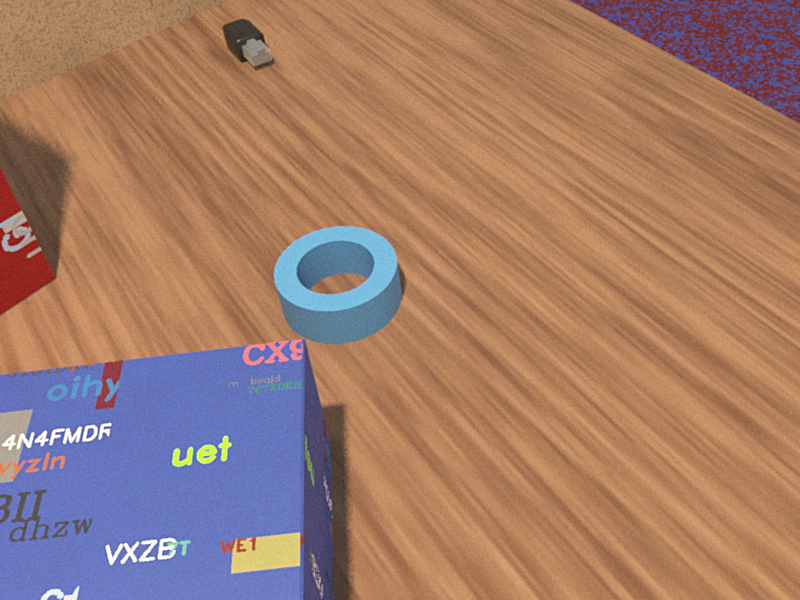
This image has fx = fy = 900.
Give me the range from the camera to the plug at [246, 42]. I need it in cm. 51.9 cm
Give me the range from the camera to point [30, 421]. I need it in cm. 27.1 cm
Give me the range from the camera to point [661, 348]. I need it in cm. 34.3 cm
Give me the range from the camera to point [78, 581]. I need it in cm. 23.2 cm
Give me the range from the camera to point [175, 486]. I need it in cm. 25.0 cm
Give me the range from the camera to point [13, 254]. I need it in cm. 38.3 cm
What distance is point [233, 336] from the camera at? I need it in cm. 36.9 cm
